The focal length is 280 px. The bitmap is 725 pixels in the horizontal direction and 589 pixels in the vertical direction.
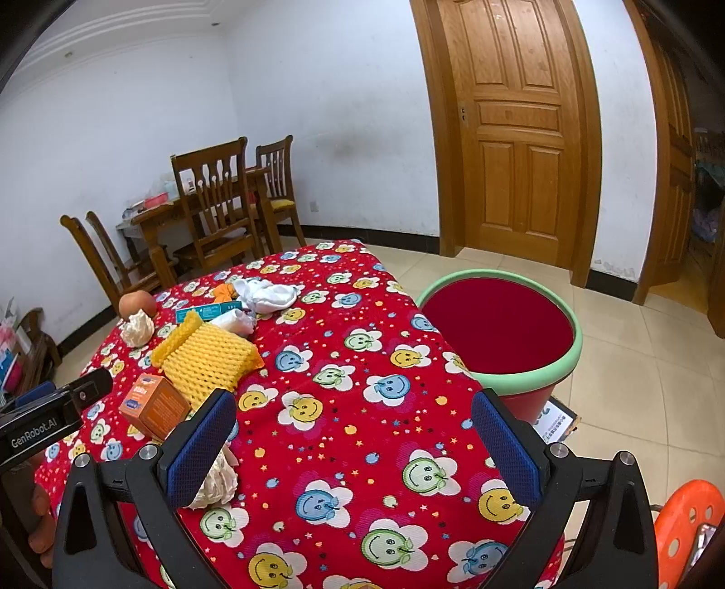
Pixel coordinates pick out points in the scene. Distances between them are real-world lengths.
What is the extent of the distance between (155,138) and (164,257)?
1.65 m

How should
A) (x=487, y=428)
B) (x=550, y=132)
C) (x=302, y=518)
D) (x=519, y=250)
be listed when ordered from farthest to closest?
(x=519, y=250), (x=550, y=132), (x=302, y=518), (x=487, y=428)

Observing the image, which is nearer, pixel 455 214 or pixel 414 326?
pixel 414 326

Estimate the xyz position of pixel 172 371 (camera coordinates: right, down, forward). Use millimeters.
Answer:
(-178, 59, 226)

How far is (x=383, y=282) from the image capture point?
1.270ft

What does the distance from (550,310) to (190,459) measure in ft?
1.49

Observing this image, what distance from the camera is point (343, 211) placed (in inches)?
82.87

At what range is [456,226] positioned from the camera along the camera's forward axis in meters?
1.69

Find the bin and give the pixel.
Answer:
(520, 369)

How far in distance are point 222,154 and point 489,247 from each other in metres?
1.69

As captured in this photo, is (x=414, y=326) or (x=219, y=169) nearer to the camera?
(x=414, y=326)

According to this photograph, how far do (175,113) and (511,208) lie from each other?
9.613 ft

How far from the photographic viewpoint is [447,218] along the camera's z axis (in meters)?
1.63

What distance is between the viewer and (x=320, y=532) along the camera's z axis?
13.2cm

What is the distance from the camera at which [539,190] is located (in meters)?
1.31

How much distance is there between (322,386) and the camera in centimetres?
23.7

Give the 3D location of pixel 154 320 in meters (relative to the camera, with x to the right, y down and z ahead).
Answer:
(-0.363, 0.018, 0.409)

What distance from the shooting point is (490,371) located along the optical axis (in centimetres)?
49.2
